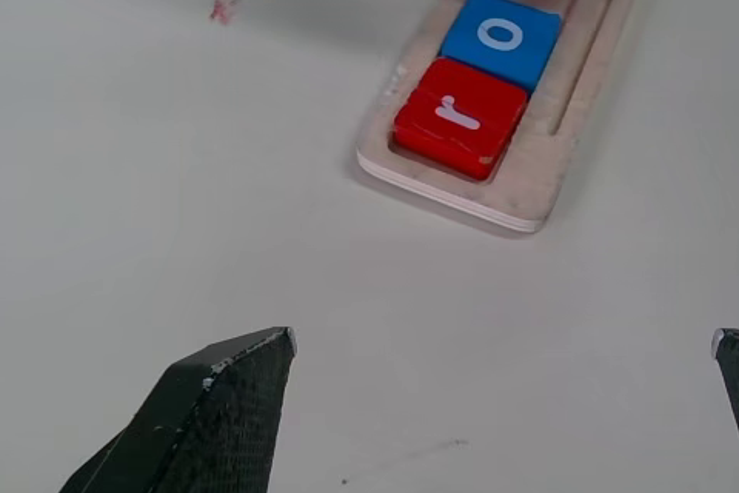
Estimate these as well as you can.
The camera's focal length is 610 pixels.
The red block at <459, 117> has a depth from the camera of 17.0 centimeters.
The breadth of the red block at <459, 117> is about 3.0 centimeters.
